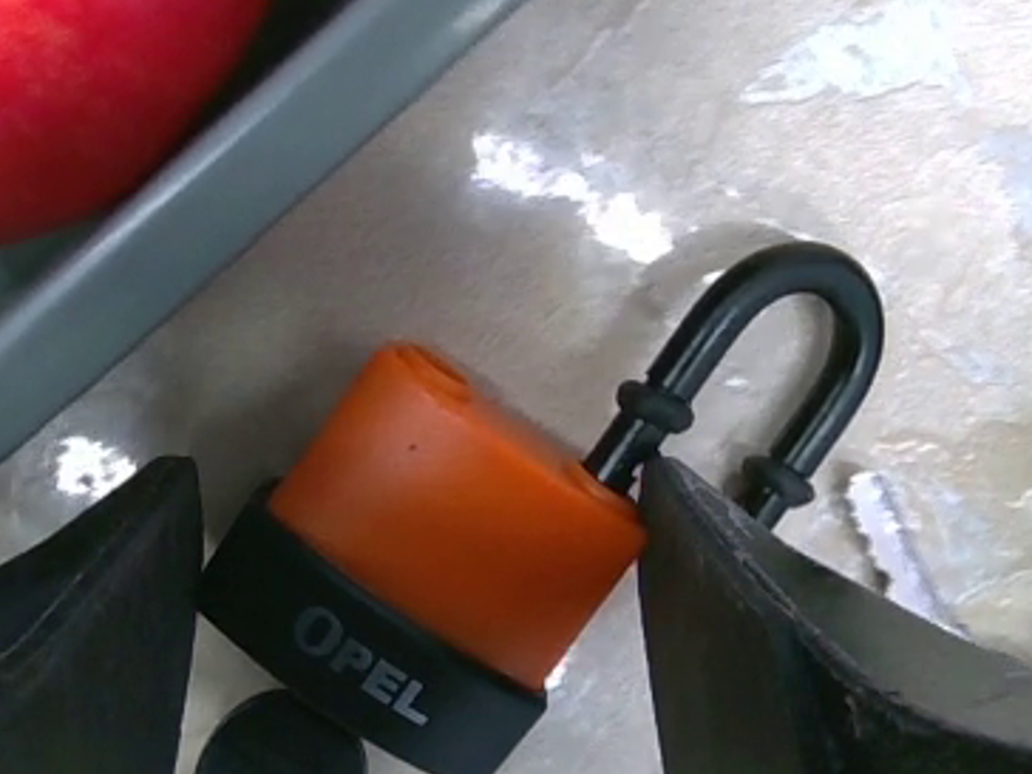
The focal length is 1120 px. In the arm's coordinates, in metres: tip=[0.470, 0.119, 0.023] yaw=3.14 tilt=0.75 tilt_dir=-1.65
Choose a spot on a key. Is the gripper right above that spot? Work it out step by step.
Key: at (279, 761)
Where the gripper would land: (420, 480)
Error right in the image ≈ -0.020 m
Error up in the image ≈ -0.039 m
Image right, in the arm's axes = (cos(yaw), sin(yaw)) = (cos(3.14), sin(3.14)) = (-1.000, 0.002)
Image up, in the arm's axes = (-sin(yaw), cos(yaw)) = (-0.002, -1.000)
Move = error right * image right + error up * image up = -0.020 * (-1.000, 0.002) + (-0.039) * (-0.002, -1.000) = (0.020, 0.039) m
Goal = tip + move = (0.470, 0.119) + (0.020, 0.039) = (0.490, 0.158) m
Length of the move = sqrt(0.020^2 + 0.039^2) = 0.044 m
Lined up (within 0.02 m)? 0.044 >= 0.02, so no
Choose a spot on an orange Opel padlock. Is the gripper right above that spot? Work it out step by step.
Orange Opel padlock: at (438, 554)
Where the gripper would land: (420, 480)
Error right in the image ≈ 0.001 m
Error up in the image ≈ -0.005 m
Image right, in the arm's axes = (cos(yaw), sin(yaw)) = (cos(3.14), sin(3.14)) = (-1.000, 0.002)
Image up, in the arm's axes = (-sin(yaw), cos(yaw)) = (-0.002, -1.000)
Move = error right * image right + error up * image up = 0.001 * (-1.000, 0.002) + (-0.005) * (-0.002, -1.000) = (-0.001, 0.005) m
Goal = tip + move = (0.470, 0.119) + (-0.001, 0.005) = (0.469, 0.124) m
Length of the move = sqrt((-0.001)^2 + 0.005^2) = 0.005 m
Lined up (within 0.02 m)? 0.005 < 0.02, so yes
